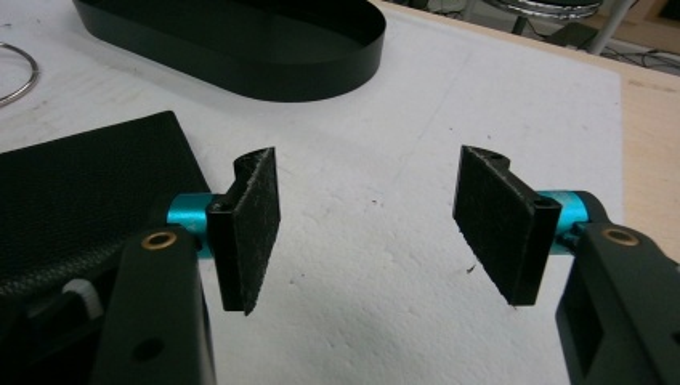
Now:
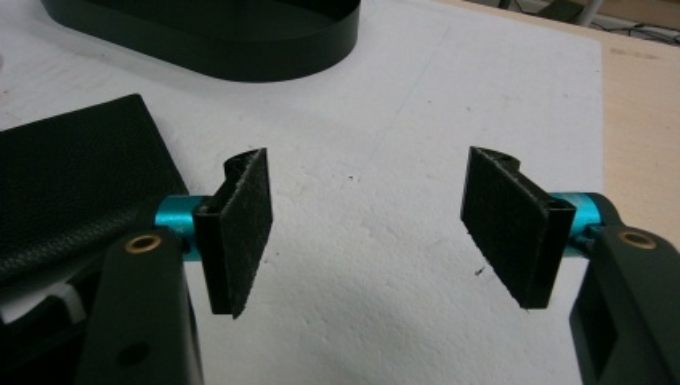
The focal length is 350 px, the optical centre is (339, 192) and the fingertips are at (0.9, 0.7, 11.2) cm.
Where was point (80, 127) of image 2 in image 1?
[117, 141]
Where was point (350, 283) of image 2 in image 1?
[373, 308]
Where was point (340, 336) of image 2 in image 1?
[364, 361]
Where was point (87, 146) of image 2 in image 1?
[123, 160]
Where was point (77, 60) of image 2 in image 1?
[111, 73]
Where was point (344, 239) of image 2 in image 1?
[367, 264]
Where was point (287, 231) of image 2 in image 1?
[312, 253]
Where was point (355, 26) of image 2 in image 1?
[379, 50]
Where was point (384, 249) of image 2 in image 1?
[406, 275]
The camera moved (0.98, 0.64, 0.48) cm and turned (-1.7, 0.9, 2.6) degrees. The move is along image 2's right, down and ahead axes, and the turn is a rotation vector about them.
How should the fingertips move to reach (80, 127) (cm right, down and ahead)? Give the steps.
Match in image 1: (117, 141)
Lens distortion: small
With the camera's turn undone = (117, 141) rotated by (1.7, -0.9, -2.6) degrees = (106, 140)
Shift in x = 106 - 80 = 26 px
Pixels from centre = 106 - 339 = -233 px
Depth = (focal length * move right - pixels from centre * move ahead) / shift = (350 * 0.98 - (-233) * 0.48) / 26 = (343 - (-111.84)) / 26 = 454.84 / 26 = 17.5 cm
Right of the camera: about -13.1 cm
Down from the camera: about -3.3 cm
Offset = (right, down, depth) - fingertips = (-13.1, -3.3, 17.5) - (0.9, 0.7, 11.2) = (-14.0, -4.0, 6.3) cm
Between the fingers? no
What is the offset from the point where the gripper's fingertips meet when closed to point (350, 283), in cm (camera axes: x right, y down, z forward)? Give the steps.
Match in image 1: (373, 308)
Lens distortion: small
With the camera's turn undone = (373, 308) rotated by (1.7, -0.9, -2.6) degrees = (372, 295)
Shift in x = 372 - 350 = 22 px
Pixels from centre = 372 - 339 = 33 px
Depth = (focal length * move right - pixels from centre * move ahead) / shift = (350 * 0.98 - 33 * 0.48) / 22 = (343 - 15.84) / 22 = 327.16 / 22 = 14.9 cm
Right of the camera = (x - centre x) * depth / focal length = (350 - 339) * 14.9 / 350 = 0.5 cm
Down from the camera = (y - centre y) * depth / focal length = (283 - 192) * 14.9 / 350 = 3.9 cm
Offset = (right, down, depth) - fingertips = (0.5, 3.9, 14.9) - (0.9, 0.7, 11.2) = (-0.4, 3.2, 3.7) cm
Between the fingers? no
